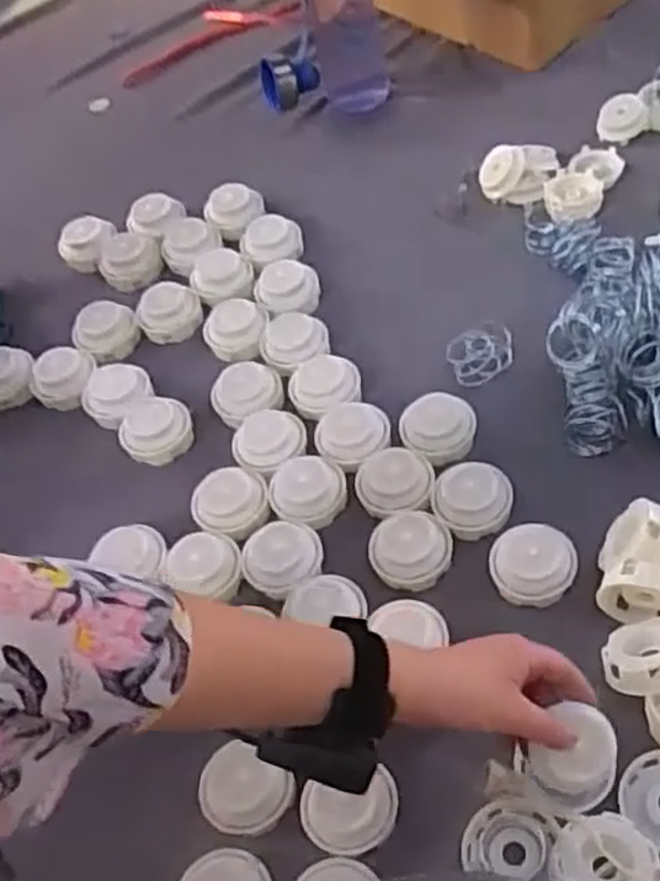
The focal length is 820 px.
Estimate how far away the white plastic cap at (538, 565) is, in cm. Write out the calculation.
Edges: (488, 565), (578, 565)
True span ≈ 6.6 cm
Span in pixels = 578 − 488 = 90 px
Depth = focal length × true span / span in pixels = 820 × 6.6 / 90 = 60.1 cm
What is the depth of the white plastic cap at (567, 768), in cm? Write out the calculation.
Edges: (568, 701), (568, 814)
True span ≈ 6.9 cm
Span in pixels = 814 − 701 = 113 px
Depth = focal length × true span / span in pixels = 820 × 6.9 / 113 = 50.1 cm
